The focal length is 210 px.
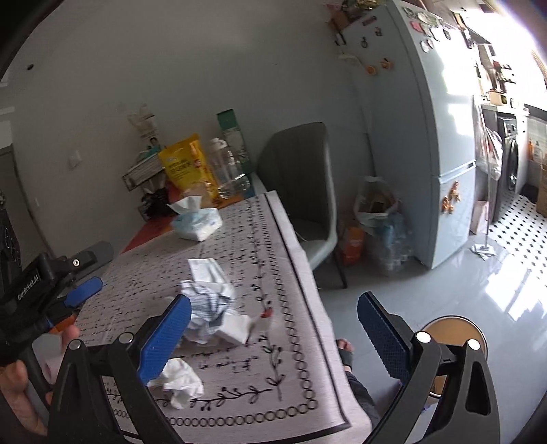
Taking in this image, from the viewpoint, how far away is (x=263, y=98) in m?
0.939

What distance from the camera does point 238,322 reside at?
228mm

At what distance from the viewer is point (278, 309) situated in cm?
26.3

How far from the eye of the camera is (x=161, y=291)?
38.4cm

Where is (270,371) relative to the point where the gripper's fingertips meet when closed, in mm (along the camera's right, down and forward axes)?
(-4, 110, 62)

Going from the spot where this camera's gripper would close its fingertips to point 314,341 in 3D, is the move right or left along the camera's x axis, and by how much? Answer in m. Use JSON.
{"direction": "right", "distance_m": 0.045}

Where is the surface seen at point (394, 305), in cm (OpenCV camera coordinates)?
(62.7, 36.8, 91.1)

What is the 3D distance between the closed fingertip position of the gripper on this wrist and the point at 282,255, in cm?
23.5

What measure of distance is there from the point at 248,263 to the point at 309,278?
4.63 inches

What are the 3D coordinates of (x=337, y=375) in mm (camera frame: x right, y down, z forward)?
(67, 148, 178)

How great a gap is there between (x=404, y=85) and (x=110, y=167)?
159.9 centimetres

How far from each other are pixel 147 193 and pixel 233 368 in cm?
111.0

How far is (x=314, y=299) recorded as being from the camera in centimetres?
27.7

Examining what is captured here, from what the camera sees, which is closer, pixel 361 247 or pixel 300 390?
pixel 300 390

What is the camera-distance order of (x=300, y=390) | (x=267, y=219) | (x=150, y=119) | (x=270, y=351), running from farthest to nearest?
1. (x=150, y=119)
2. (x=267, y=219)
3. (x=270, y=351)
4. (x=300, y=390)

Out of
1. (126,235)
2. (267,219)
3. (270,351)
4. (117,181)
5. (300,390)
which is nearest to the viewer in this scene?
(300,390)

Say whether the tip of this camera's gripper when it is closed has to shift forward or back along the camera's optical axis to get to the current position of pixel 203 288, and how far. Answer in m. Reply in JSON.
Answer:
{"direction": "forward", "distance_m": 0.093}

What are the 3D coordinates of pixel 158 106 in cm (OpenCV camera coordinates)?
(-61.5, -68.8, 84.7)

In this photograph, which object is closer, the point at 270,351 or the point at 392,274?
the point at 270,351

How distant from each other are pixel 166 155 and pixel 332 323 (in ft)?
3.602

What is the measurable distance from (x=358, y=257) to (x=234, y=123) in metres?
1.050

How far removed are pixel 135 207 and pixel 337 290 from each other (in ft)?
4.237

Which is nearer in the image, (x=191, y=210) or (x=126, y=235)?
(x=191, y=210)

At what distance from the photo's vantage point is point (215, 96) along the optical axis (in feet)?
2.927

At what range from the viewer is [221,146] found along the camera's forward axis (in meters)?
0.683

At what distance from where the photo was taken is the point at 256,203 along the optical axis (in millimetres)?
622

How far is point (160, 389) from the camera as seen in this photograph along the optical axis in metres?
0.188
